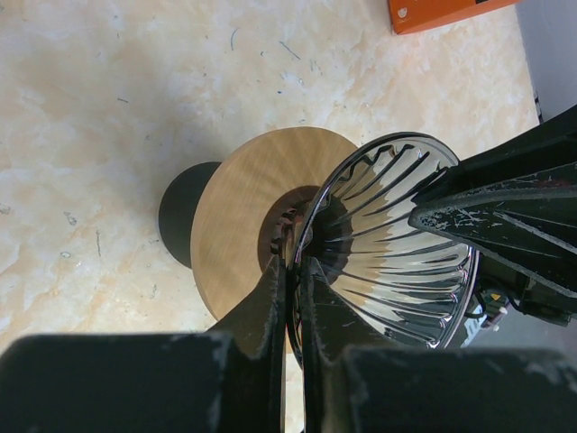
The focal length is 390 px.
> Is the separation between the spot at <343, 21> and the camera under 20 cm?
no
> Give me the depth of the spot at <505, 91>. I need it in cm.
53.9 cm
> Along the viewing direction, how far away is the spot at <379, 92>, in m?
0.412 m
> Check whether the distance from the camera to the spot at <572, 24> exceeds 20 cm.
yes
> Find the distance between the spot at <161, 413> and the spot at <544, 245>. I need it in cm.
18.1 cm
